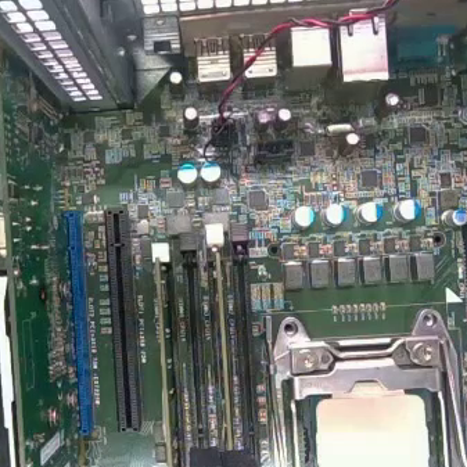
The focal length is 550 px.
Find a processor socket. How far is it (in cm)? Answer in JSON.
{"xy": [370, 435], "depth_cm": 21.6}
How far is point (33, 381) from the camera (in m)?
0.17
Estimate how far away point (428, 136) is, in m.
0.22
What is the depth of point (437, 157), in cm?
22.2
